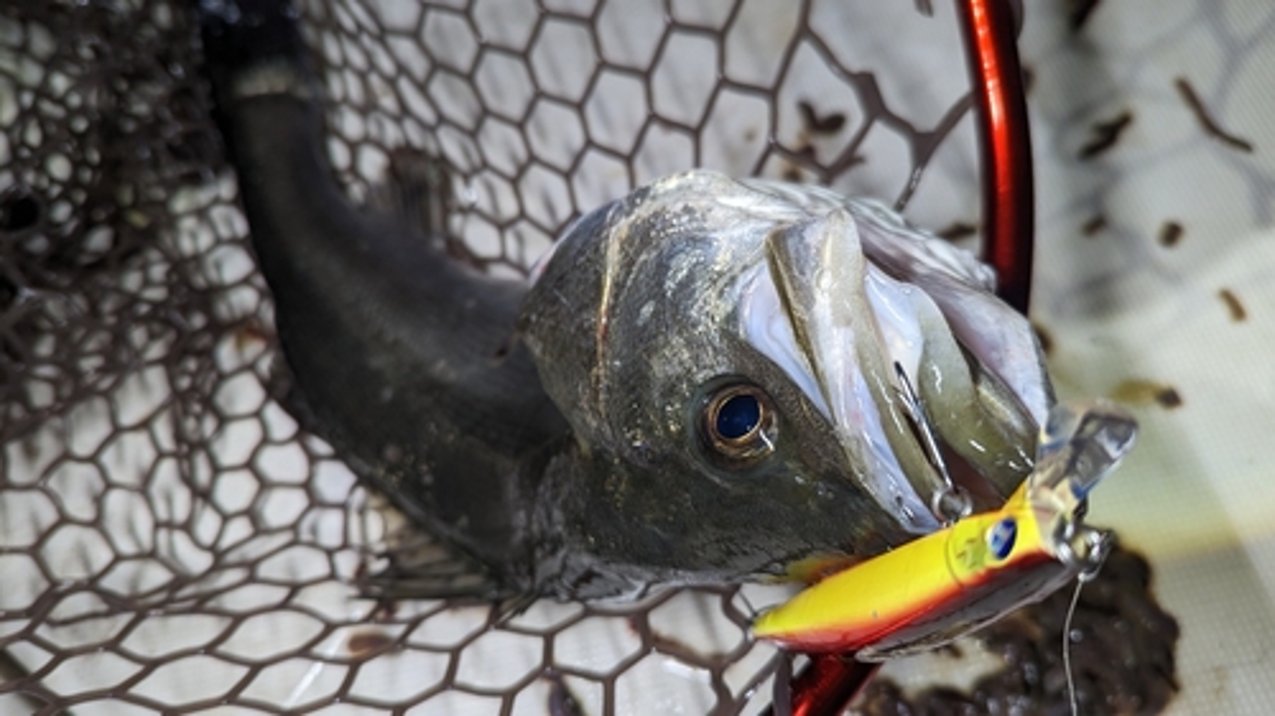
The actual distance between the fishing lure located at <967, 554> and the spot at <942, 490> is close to 0.040 metres.
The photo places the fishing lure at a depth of 0.333 metres.
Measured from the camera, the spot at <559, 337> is 0.470 metres away.
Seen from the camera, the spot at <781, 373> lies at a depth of 0.390 metres.
